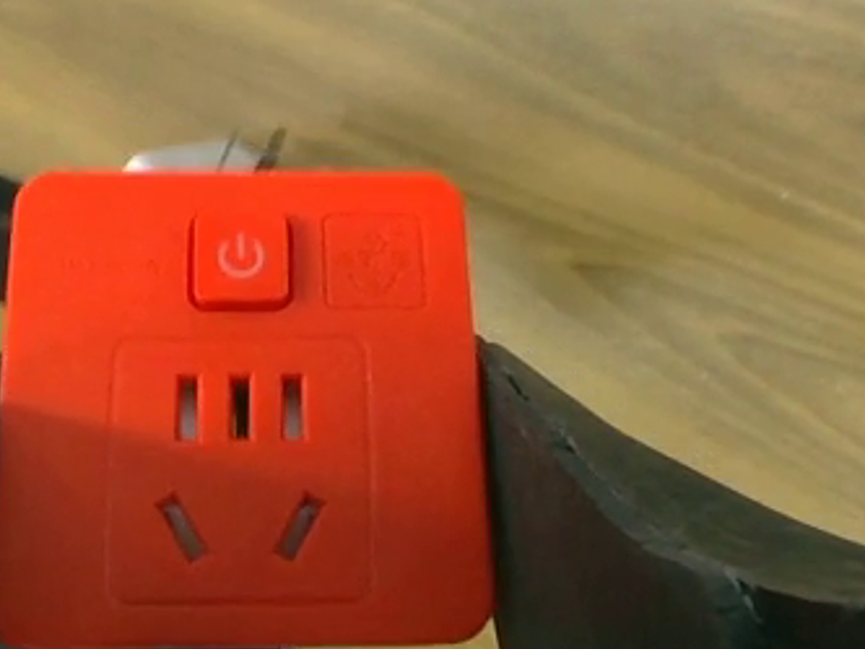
To tow the cube @ (x=240, y=411) further from the centre of the photo, which side of it should the rope be tied to, left or right?
A. right B. left
Answer: B. left
Pushing the cube @ (x=240, y=411) rightward: does that bring it nearer the image centre?
A. no B. yes
Answer: B. yes
